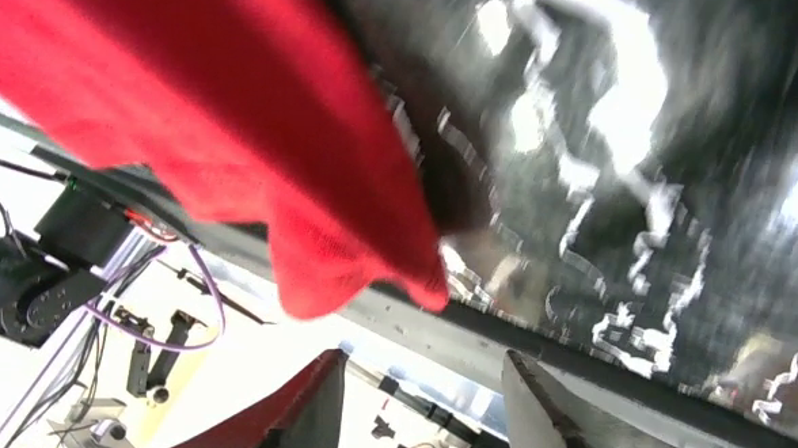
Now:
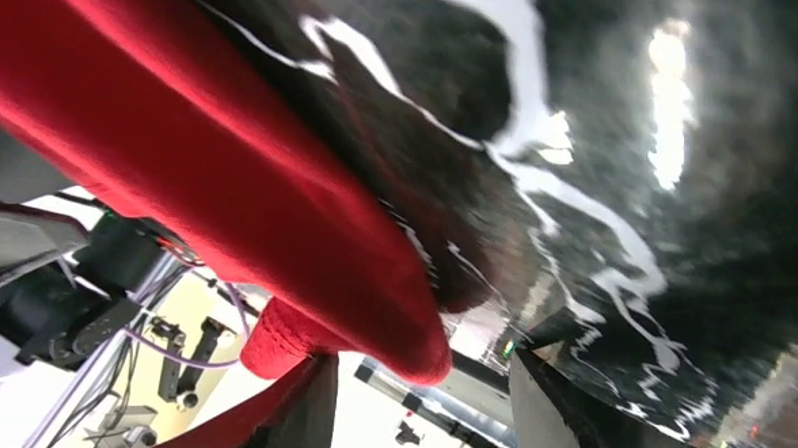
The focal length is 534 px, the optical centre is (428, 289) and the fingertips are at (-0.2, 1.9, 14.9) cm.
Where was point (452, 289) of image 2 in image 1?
[446, 196]
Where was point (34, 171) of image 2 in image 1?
out of view
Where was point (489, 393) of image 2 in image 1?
[471, 343]
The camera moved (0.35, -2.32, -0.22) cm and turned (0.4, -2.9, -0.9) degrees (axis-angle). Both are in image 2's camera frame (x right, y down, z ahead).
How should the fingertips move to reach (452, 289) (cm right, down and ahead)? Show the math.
Match in image 1: (446, 196)
Lens distortion: small
With the camera's turn undone = (446, 196) rotated by (-0.4, 2.9, 0.9) degrees = (475, 200)
Parallax in y = 200 - 289 = -89 px
Pixels from centre = 200 - 289 = -89 px
Depth = (focal length × move down - pixels from centre × move ahead) / parallax = (534 × (-2.32) - (-89) × (-0.22)) / (-89) = (-1238.88 - 19.58) / (-89) = -1258.46 / (-89) = 14.1 cm
Right of the camera = (x - centre x) × depth / focal length = (452 - 428) × 14.1 / 534 = 0.6 cm
Down from the camera = (y - centre y) × depth / focal length = (289 - 289) × 14.1 / 534 = 0.0 cm
Offset = (right, down, depth) - fingertips = (0.6, 0.0, 14.1) - (-0.2, 1.9, 14.9) = (0.8, -1.9, -0.8) cm
Between the fingers? maybe
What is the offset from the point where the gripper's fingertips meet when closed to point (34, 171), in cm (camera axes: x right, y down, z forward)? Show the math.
Match in image 1: out of view, so can't triangulate
Estimated depth ≈ 27.4 cm
Right of the camera ≈ -20.6 cm
Down from the camera ≈ -6.1 cm
Offset = (right, down, depth) - fingertips = (-20.6, -6.1, 27.4) - (-0.2, 1.9, 14.9) = (-20.4, -8.0, 12.5) cm
Between the fingers? no
